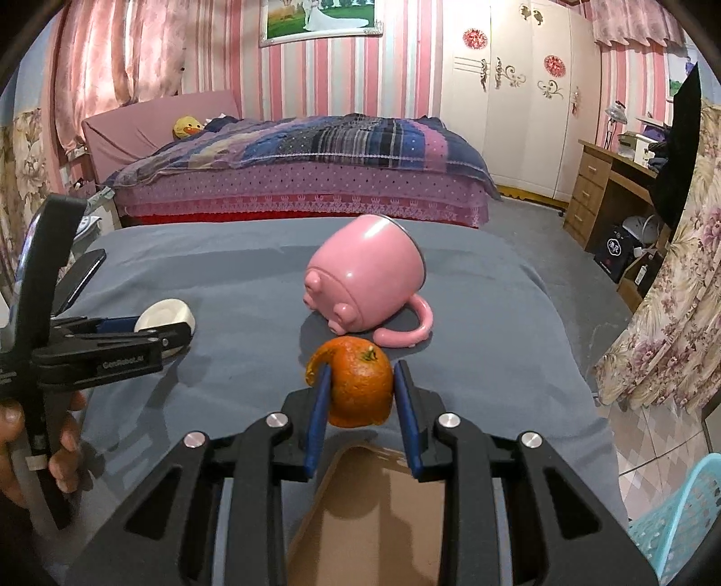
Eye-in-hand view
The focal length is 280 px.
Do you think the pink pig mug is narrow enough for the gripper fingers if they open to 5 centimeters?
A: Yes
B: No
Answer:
B
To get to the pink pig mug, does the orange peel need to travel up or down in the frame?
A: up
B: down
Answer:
A
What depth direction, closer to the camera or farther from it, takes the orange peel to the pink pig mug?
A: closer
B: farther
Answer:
B
